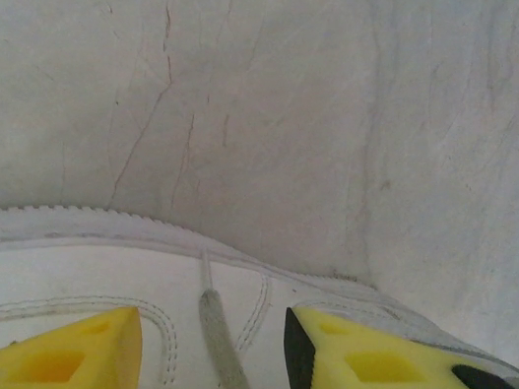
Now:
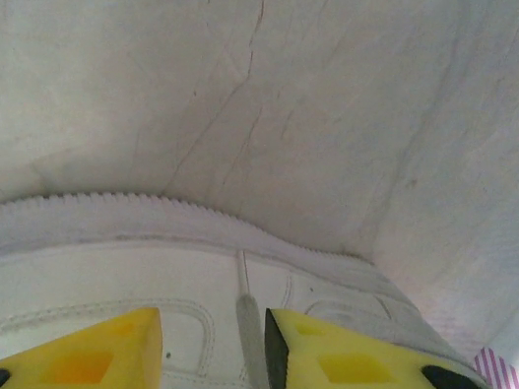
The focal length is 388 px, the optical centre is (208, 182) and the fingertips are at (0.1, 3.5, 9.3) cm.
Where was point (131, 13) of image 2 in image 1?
[32, 27]
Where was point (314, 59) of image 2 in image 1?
[236, 60]
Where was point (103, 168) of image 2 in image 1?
[31, 191]
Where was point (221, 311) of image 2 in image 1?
[181, 313]
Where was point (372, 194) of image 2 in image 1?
[346, 201]
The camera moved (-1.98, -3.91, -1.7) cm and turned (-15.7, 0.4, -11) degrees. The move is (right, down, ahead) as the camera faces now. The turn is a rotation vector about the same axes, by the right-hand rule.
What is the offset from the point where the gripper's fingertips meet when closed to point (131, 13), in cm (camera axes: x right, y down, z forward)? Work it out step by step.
In image 1: (32, 27)
Lens distortion: small
With the camera's turn undone = (32, 27) rotated by (15.7, -0.4, 11) degrees = (46, -156)
Shift in y = -156 - 13 = -169 px
Pixels from centre = -156 - 182 = -338 px
Depth = (focal length * move down - pixels from centre * move ahead) / shift = (388 * (-3.91) - (-338) * (-1.7)) / (-169) = (-1517.08 - 574.6) / (-169) = -2091.68 / (-169) = 12.4 cm
Right of the camera = (x - centre x) * depth / focal length = (131 - 208) * 12.4 / 388 = -2.5 cm
Down from the camera = (y - centre y) * depth / focal length = (13 - 182) * 12.4 / 388 = -5.4 cm
Offset = (right, down, depth) - fingertips = (-2.5, -5.4, 12.4) - (0.1, 3.5, 9.3) = (-2.6, -8.9, 3.1) cm
Between the fingers? no
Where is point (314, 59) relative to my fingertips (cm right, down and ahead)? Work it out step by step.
In image 1: (236, 60)
Lens distortion: small
With the camera's turn undone = (236, 60) rotated by (15.7, -0.4, 11) degrees = (274, -62)
Shift in y = -62 - 59 = -121 px
Pixels from centre = -62 - 182 = -244 px
Depth = (focal length * move down - pixels from centre * move ahead) / shift = (388 * (-3.91) - (-244) * (-1.7)) / (-121) = (-1517.08 - 414.8) / (-121) = -1931.88 / (-121) = 16.0 cm
Right of the camera = (x - centre x) * depth / focal length = (314 - 208) * 16.0 / 388 = 4.4 cm
Down from the camera = (y - centre y) * depth / focal length = (59 - 182) * 16.0 / 388 = -5.1 cm
Offset = (right, down, depth) - fingertips = (4.4, -5.1, 16.0) - (0.1, 3.5, 9.3) = (4.3, -8.6, 6.7) cm
Between the fingers? no
